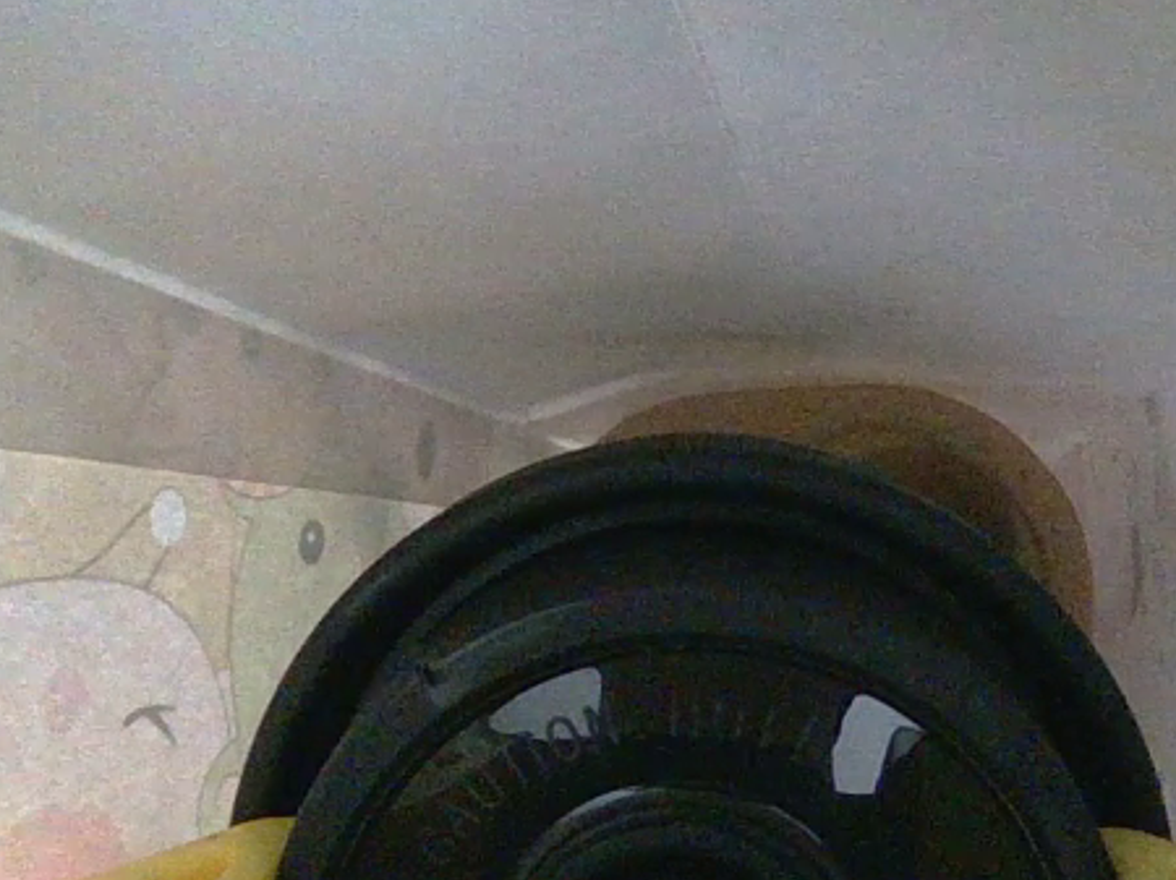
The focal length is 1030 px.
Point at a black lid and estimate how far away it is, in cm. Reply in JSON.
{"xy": [699, 836], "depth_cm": 7.4}
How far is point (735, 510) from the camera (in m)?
0.09
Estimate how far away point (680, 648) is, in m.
0.07
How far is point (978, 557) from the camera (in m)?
0.09
